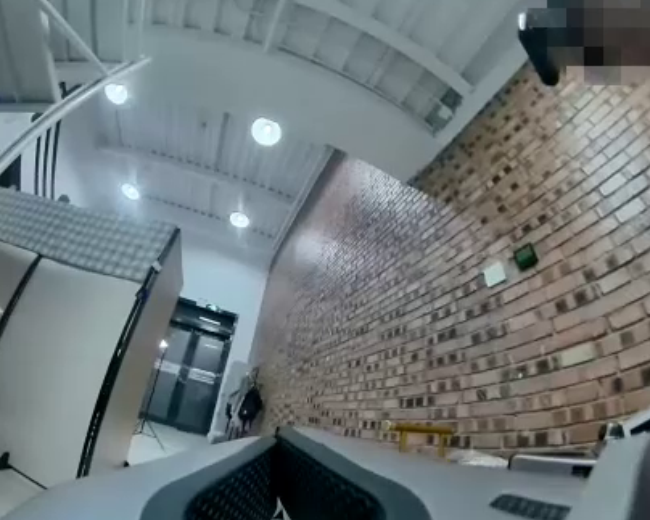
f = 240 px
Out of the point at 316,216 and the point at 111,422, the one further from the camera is the point at 316,216.
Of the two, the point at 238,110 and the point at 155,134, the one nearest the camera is the point at 238,110.
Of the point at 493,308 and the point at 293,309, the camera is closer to the point at 493,308.
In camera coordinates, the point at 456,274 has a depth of 1.25 metres.
